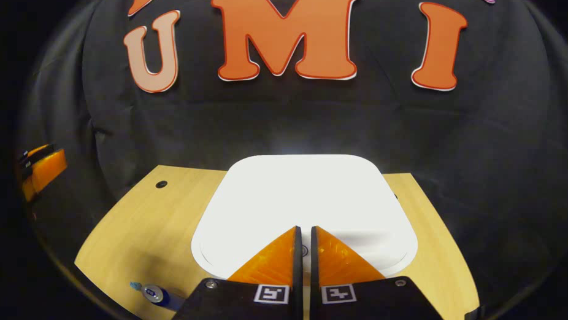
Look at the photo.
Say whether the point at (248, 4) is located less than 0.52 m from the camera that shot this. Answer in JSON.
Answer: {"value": true}
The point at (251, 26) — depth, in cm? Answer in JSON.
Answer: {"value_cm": 34.0}
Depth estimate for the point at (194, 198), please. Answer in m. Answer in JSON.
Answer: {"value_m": 0.560}
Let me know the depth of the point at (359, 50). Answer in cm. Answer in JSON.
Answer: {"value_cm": 33.8}
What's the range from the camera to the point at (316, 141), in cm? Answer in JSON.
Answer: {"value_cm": 51.7}
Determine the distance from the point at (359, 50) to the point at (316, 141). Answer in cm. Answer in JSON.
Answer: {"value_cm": 28.7}
